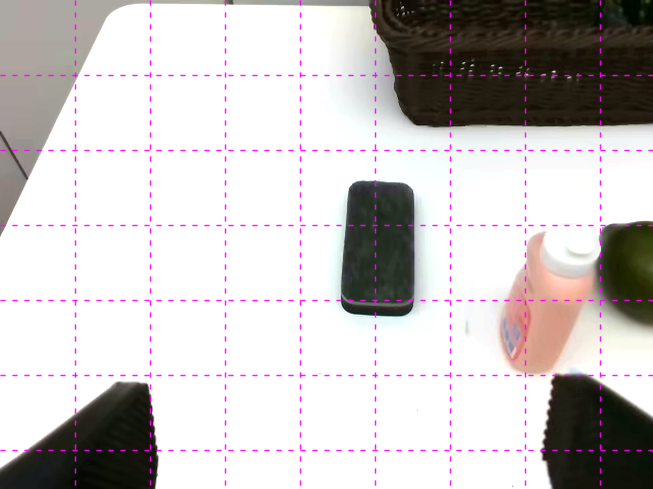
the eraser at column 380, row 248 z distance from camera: 0.440 meters
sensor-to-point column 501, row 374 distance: 0.397 meters
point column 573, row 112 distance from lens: 0.519 meters
